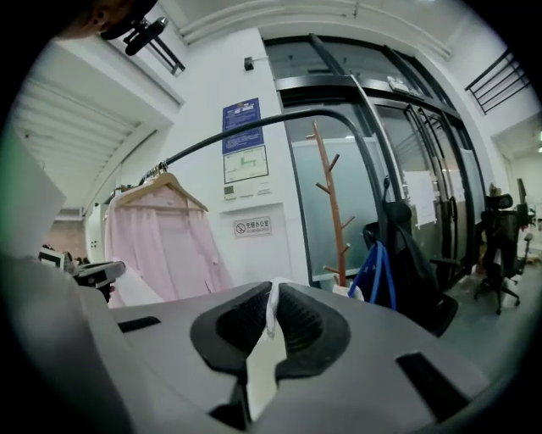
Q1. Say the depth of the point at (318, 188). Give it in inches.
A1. The point at (318, 188) sits about 41.6 in away.

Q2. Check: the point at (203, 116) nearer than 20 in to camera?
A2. No

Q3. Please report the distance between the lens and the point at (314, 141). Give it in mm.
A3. I'd estimate 1075 mm.

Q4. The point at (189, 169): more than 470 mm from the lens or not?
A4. Yes

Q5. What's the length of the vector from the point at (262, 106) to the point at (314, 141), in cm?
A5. Around 57.0 cm, point to point.

